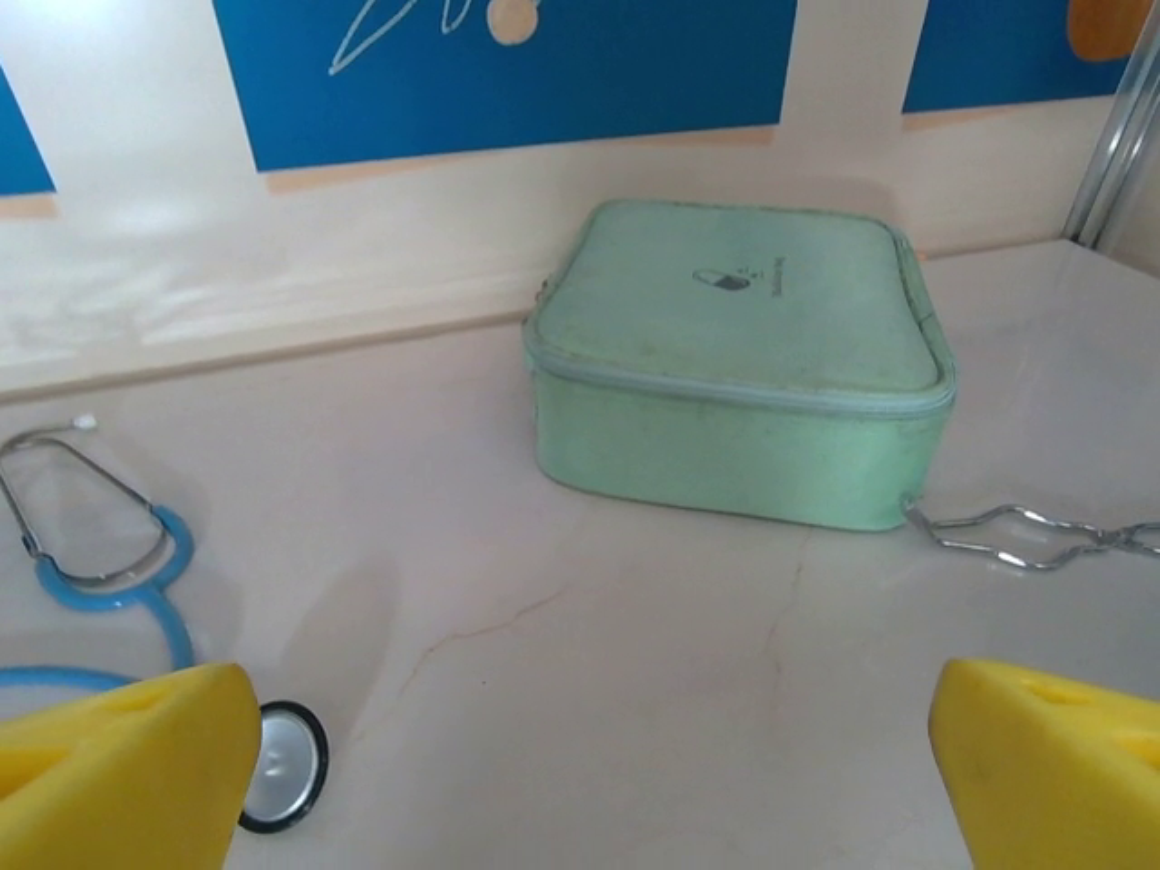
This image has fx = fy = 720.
Question: Estimate the width of the green case at (x=734, y=361): is it above 490 millimeters? True or false?
Answer: False.

Question: Going by the image alone, is the blue stethoscope on the right or the left of the green case at (x=734, y=361)?
Answer: Left.

Question: Considering only the vertical axis of the image, is the green case at (x=734, y=361) down or up from the blue stethoscope?
Answer: Up.

